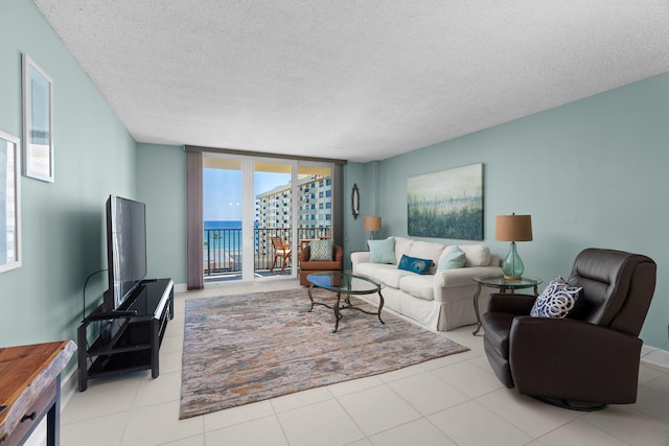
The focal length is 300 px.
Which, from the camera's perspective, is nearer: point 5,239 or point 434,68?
point 5,239

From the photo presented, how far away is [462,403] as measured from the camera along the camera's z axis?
2.06 meters

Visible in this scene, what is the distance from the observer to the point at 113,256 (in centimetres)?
228

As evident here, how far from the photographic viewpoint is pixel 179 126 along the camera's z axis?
404 centimetres

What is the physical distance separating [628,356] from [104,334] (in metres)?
3.88

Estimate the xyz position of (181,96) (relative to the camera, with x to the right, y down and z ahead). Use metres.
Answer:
(-1.56, -1.29, 3.07)

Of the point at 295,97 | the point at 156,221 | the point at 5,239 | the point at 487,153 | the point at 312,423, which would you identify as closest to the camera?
the point at 5,239

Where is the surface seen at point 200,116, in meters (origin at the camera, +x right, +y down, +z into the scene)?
(-1.63, -1.29, 3.65)

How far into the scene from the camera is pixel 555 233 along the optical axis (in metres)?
3.38

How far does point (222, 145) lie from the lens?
5.09 meters

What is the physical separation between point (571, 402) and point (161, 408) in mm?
2762

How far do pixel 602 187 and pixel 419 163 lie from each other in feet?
9.01

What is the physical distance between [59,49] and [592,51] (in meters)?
3.84

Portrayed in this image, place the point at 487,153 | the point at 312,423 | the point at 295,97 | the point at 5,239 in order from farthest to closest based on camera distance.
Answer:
the point at 487,153 > the point at 295,97 > the point at 312,423 > the point at 5,239

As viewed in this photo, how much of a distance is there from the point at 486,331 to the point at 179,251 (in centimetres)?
476

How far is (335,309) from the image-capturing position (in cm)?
332

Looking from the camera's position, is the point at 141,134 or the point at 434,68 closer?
the point at 434,68

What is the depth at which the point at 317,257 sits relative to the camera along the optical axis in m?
5.56

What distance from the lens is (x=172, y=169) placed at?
201 inches

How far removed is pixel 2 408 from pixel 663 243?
4.07 m

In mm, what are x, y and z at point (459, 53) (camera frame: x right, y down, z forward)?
(947, -1284, 2287)

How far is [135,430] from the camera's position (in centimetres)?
177

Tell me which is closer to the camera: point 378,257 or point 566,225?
point 566,225
